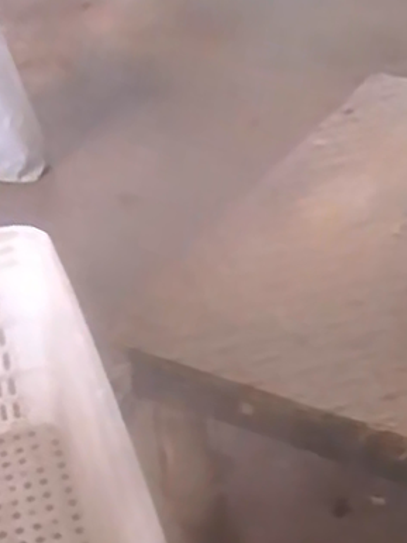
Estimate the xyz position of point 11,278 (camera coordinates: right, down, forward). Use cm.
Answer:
(-21.2, 0.8, 95.4)

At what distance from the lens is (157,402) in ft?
2.92

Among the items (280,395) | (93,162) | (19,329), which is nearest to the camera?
(280,395)

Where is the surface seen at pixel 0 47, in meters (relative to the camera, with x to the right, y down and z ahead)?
(-0.359, -0.392, 1.561)

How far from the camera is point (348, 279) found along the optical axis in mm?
954

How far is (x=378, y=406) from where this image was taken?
0.77 m

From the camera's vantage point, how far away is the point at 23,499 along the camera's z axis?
0.96 metres

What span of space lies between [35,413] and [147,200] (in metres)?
0.50

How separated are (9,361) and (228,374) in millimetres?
315

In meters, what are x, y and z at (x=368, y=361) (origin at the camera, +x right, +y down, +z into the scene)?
(0.157, 0.087, 0.824)

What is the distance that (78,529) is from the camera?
916 millimetres

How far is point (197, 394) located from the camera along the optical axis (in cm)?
85.4

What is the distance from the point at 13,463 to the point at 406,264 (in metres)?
0.51

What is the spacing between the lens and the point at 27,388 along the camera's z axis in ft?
3.37

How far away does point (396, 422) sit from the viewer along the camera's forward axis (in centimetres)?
75.4

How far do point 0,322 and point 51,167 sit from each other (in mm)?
771

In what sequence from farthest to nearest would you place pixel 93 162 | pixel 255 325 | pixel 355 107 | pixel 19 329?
pixel 93 162, pixel 355 107, pixel 19 329, pixel 255 325

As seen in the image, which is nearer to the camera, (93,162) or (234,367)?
(234,367)

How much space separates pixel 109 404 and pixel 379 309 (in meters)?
0.34

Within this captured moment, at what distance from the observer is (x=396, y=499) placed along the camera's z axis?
95.7 cm

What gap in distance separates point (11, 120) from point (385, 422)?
40.60 inches

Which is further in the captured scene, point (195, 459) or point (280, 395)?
point (195, 459)

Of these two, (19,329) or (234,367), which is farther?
(19,329)
